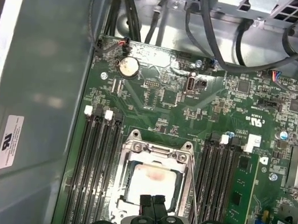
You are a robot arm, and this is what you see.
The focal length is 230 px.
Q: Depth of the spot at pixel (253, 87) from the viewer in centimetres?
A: 24.5 centimetres.
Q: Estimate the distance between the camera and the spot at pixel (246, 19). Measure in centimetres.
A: 25.8 centimetres.
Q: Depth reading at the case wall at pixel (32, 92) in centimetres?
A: 13.7 centimetres.
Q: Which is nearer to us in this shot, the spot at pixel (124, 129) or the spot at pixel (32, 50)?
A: The spot at pixel (32, 50).
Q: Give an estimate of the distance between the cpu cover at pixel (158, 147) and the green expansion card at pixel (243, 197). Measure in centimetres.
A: 9.1 centimetres.
